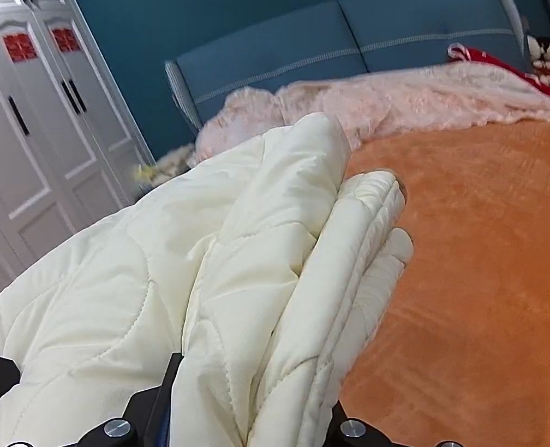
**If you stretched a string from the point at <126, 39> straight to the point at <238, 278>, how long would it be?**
Approx. 7.0 ft.

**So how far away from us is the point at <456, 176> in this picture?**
Approx. 2.4 ft.

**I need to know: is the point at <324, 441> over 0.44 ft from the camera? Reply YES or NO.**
NO.

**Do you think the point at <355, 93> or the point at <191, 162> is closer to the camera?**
The point at <355, 93>.

